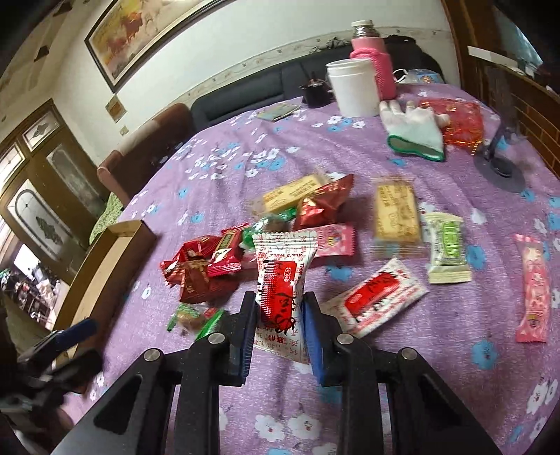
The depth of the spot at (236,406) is 116 millimeters.
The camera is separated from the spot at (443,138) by 186 millimeters.
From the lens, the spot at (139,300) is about 228 millimeters away.
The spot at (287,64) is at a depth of 1057 millimeters.
